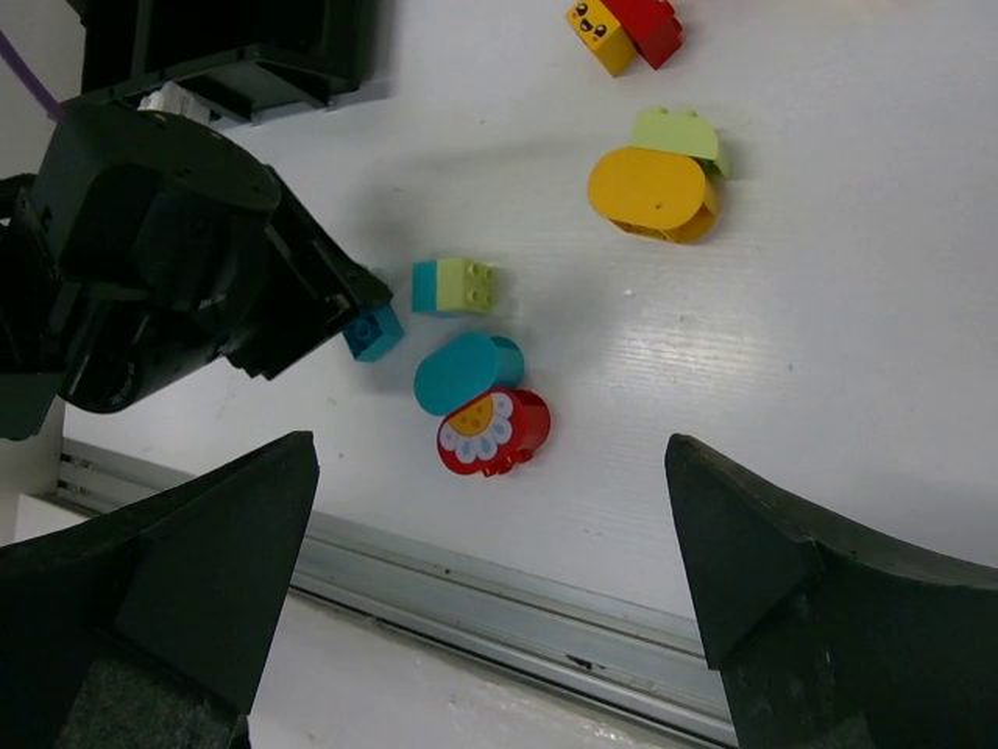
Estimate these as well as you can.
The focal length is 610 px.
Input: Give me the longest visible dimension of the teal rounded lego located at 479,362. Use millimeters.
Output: 69 millimeters.
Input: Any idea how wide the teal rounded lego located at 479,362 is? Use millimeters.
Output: 37 millimeters.
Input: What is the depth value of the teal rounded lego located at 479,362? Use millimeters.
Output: 354 millimeters.
